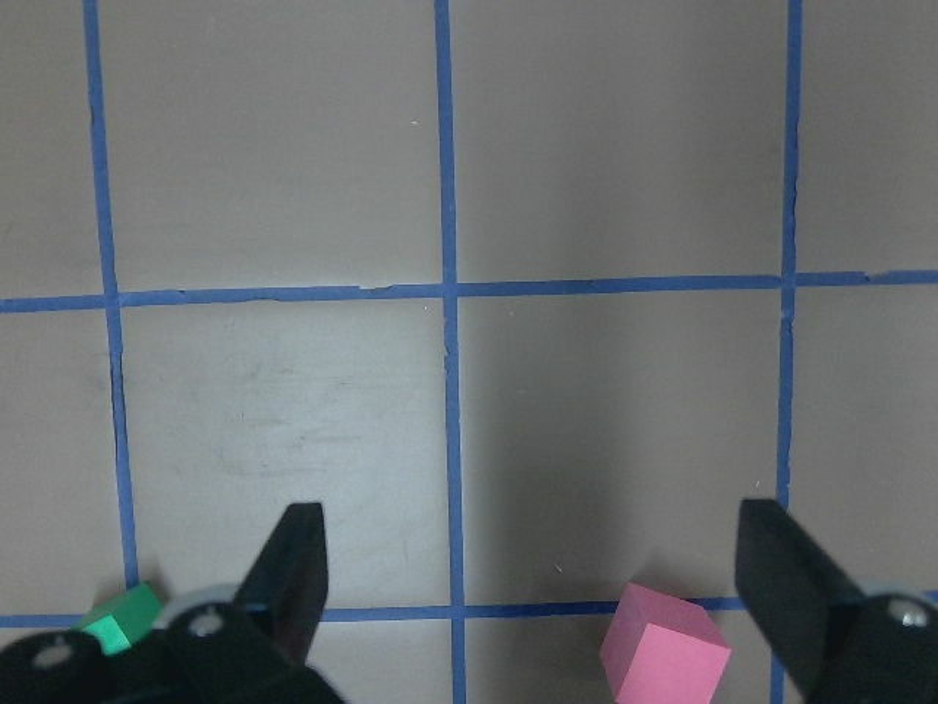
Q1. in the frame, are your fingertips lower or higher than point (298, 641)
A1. higher

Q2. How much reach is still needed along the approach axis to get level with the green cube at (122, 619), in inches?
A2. 10.1 inches

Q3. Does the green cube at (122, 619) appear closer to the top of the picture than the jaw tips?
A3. no

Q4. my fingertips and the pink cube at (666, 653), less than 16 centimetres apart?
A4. no

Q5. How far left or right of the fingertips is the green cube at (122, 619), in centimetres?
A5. left: 25.7 centimetres

